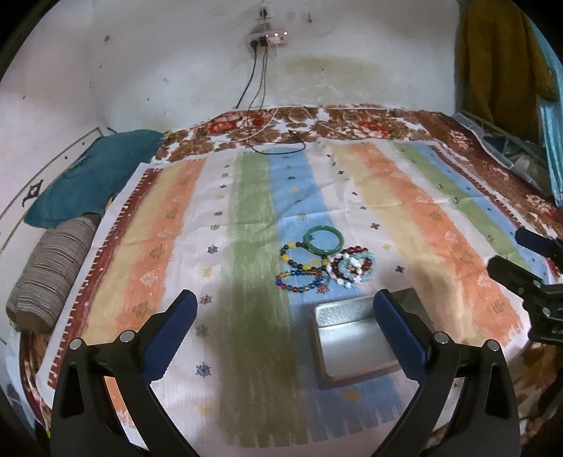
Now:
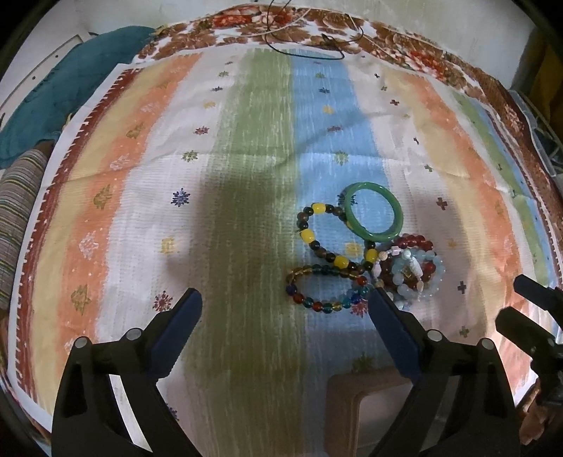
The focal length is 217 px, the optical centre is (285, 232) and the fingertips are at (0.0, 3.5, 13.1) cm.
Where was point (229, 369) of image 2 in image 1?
[246, 326]
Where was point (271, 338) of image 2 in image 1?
[270, 308]
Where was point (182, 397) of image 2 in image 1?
[214, 353]
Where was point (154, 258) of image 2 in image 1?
[199, 279]
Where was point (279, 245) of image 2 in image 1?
[270, 265]
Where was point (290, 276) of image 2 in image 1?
[277, 277]
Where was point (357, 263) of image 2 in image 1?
[317, 267]
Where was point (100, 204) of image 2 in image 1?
[156, 256]
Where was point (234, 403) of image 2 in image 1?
[250, 348]
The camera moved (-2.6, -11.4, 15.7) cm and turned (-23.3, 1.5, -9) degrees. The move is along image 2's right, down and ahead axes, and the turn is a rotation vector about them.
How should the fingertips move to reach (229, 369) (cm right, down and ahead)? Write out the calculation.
Same point in image 1: (246, 326)
Lens distortion: too large to triangulate
Estimated depth ≈ 15.4 cm
Right of the camera ≈ -4.7 cm
Down from the camera ≈ 11.8 cm
From the fingertips = (right, down, depth) − fingertips = (-4.7, 11.8, 15.4) − (0.0, 3.5, 13.1) = (-4.7, 8.3, 2.3) cm
Between the fingers? no
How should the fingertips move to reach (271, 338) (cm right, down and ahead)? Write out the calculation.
Same point in image 1: (270, 308)
Lens distortion: small
Without the rotation = (270, 308) rotated by (23.3, -1.5, 9) degrees = (261, 214)
Shift in y = 214 − 338 = -124 px
Pixels from centre = 214 − 232 = -18 px
Depth = (focal length × move down − pixels from centre × move ahead) ÷ shift = (217 × (-11.4) − (-18) × 15.7) ÷ (-124) = (-2473.8 − (-282.6)) ÷ (-124) = -2191.2 ÷ (-124) = 17.7 cm
Right of the camera ≈ -1.3 cm
Down from the camera ≈ 9.5 cm
From the fingertips = (right, down, depth) − fingertips = (-1.3, 9.5, 17.7) − (0.0, 3.5, 13.1) = (-1.3, 6.0, 4.6) cm
Between the fingers? no
